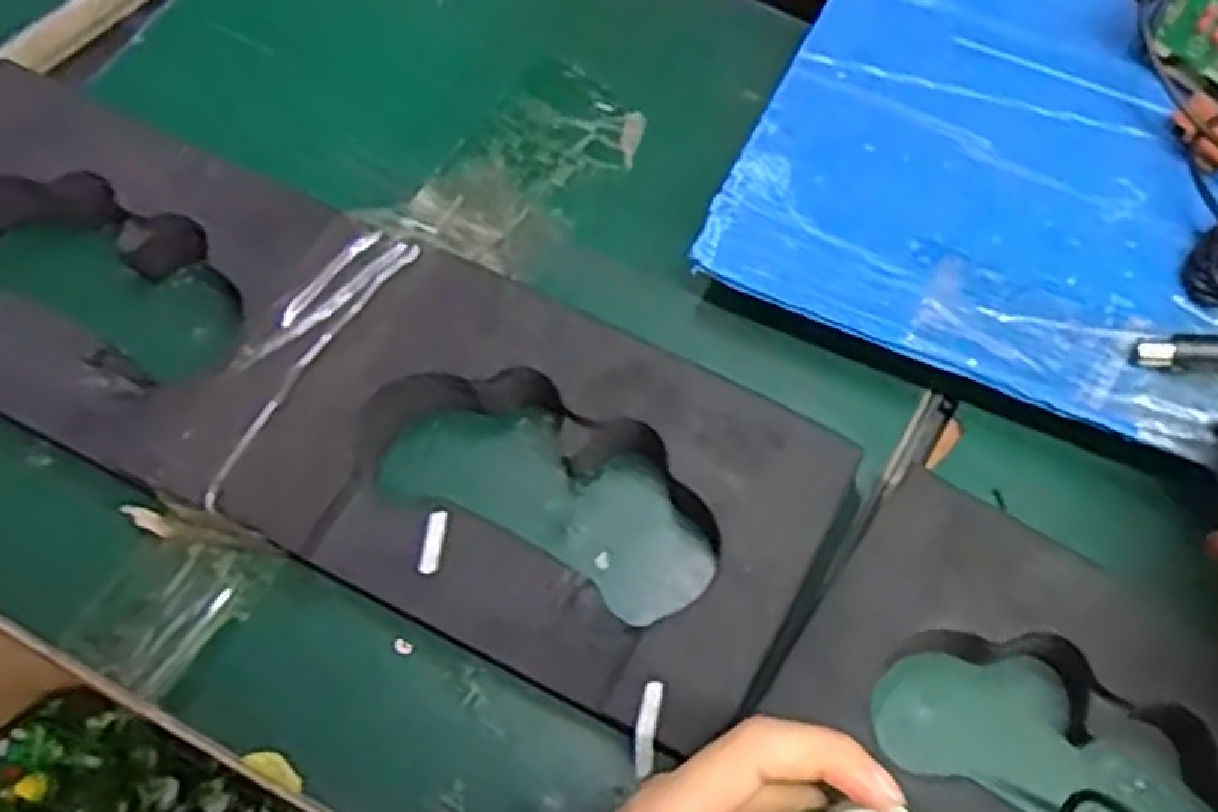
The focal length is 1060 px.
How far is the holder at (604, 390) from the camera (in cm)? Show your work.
Edge pixels: (310, 364), (787, 618)
Real span ≈ 19.9 cm
Span in pixels = sqrt((787 - 310)^2 + (618 - 364)^2) = 540 px
Depth = focal length * real span / span in pixels = 1060 * 19.9 / 540 = 39.1 cm
